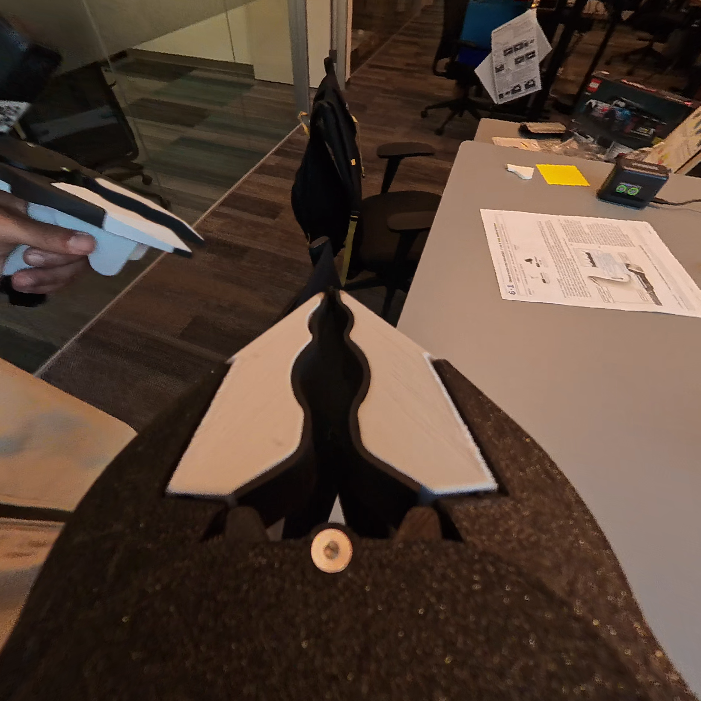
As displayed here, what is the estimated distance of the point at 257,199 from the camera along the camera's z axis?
2.364 metres

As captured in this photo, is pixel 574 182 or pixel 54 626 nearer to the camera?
pixel 54 626

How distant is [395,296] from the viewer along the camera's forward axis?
1885mm

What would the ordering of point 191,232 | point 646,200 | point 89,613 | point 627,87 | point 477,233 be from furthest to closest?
point 627,87
point 646,200
point 477,233
point 191,232
point 89,613

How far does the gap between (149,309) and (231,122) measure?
235.4 cm

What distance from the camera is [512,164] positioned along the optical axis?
2.270 feet

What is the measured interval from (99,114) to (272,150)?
1329 millimetres

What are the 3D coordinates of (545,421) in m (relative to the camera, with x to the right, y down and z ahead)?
(0.204, 0.073, 0.381)

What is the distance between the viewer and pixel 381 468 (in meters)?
0.070

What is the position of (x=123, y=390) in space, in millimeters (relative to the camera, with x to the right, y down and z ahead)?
(-1003, 169, 1474)

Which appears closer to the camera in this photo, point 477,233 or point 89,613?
point 89,613

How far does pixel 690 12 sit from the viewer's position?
12.594 feet

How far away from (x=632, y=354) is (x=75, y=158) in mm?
2549

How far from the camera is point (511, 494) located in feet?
0.217

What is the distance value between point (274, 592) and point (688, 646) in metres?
0.395

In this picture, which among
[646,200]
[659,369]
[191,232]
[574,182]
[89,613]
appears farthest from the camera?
[574,182]

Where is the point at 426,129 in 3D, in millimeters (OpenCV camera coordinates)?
(696, -2085, 3141)

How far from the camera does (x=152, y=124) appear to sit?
2.993 metres

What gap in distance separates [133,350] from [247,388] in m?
1.815

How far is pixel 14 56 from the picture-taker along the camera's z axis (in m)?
0.204

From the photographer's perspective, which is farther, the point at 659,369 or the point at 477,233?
the point at 477,233

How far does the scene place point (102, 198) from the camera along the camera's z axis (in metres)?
0.256

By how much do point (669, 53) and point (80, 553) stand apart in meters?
7.018
